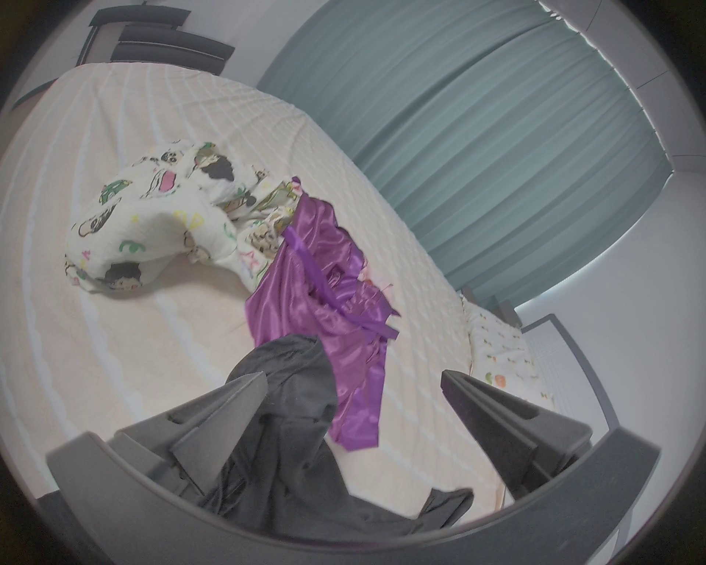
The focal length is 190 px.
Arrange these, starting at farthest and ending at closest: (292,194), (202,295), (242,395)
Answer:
1. (292,194)
2. (202,295)
3. (242,395)

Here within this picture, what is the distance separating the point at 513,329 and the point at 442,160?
3.726 ft

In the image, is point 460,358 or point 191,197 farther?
point 460,358

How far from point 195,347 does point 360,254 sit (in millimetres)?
273

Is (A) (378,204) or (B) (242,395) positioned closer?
(B) (242,395)

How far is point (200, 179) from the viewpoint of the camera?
14.0 cm

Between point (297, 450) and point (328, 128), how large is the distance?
1.826 m

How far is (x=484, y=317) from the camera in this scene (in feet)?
2.739

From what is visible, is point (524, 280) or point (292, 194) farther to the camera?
point (524, 280)

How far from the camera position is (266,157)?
1.311 feet

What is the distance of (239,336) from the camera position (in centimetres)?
18.3

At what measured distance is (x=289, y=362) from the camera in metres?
0.164

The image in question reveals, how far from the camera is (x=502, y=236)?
1067 mm

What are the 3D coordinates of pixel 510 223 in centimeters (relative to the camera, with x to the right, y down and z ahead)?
(105.4, -39.0, 101.1)

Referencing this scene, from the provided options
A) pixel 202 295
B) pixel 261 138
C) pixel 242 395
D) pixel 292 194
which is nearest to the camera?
pixel 242 395

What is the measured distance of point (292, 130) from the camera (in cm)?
64.0

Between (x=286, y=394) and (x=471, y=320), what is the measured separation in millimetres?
891

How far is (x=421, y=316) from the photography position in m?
0.512

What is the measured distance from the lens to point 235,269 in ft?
0.536

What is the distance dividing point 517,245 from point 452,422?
49.91 inches

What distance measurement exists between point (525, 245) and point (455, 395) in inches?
59.45

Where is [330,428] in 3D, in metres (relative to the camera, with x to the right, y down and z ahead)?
(-0.024, 0.160, 0.177)

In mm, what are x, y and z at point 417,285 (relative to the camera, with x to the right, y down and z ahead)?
(219, 11, 618)
